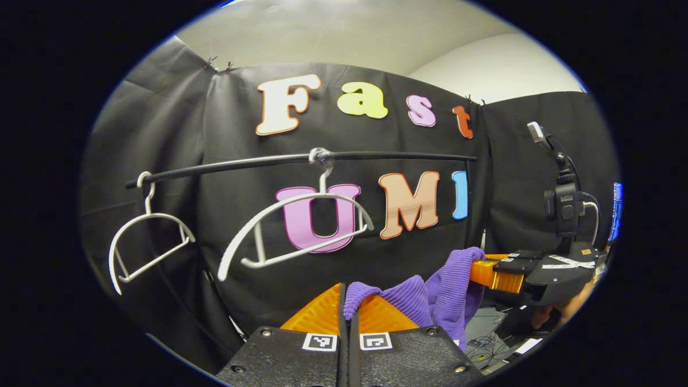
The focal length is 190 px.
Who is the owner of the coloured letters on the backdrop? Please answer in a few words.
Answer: The photo cannot tell.
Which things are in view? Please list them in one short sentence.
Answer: The photo shows two white hangers on a black rod, colourful letters, a black curtain, a purple cloth and two grippers with orange fingers.
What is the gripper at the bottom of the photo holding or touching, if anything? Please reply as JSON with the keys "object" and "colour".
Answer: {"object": "ribbed cloth", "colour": "purple"}
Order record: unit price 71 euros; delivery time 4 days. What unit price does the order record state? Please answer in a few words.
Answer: 71 euros.
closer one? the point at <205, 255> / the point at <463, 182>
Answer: The point at <205, 255>
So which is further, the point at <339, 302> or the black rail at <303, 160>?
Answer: The black rail at <303, 160>
